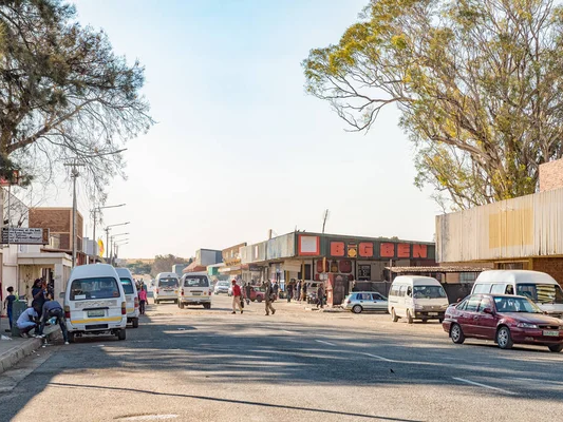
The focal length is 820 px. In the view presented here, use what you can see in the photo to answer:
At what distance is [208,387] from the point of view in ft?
41.3

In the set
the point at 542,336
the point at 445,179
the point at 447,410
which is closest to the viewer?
the point at 447,410

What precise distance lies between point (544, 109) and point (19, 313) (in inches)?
1015

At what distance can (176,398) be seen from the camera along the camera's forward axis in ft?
37.7

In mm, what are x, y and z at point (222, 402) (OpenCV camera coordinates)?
(-796, 2580, 10978)

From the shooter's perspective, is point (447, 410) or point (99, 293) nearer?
point (447, 410)

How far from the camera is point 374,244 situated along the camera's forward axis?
7035 centimetres

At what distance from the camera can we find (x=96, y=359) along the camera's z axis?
18.2 meters

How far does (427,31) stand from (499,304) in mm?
19954

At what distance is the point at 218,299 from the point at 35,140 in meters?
51.3

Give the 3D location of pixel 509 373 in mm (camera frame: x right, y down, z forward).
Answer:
(4092, 2927, 14573)

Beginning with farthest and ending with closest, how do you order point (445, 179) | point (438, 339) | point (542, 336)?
point (445, 179) → point (438, 339) → point (542, 336)

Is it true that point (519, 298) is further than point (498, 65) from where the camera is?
No

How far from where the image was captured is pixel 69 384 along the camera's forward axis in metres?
13.6

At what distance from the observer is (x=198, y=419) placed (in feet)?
31.6

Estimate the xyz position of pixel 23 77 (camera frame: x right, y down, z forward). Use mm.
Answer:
(-8097, -4198, 25700)

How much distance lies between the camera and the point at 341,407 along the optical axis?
10.3 m

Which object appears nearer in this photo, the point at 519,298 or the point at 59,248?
the point at 519,298

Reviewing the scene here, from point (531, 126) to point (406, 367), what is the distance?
1057 inches

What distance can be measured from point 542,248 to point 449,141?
13946mm

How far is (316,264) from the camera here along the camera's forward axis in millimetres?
74282

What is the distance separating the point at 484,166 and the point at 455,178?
3357 mm

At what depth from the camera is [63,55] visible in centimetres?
2705
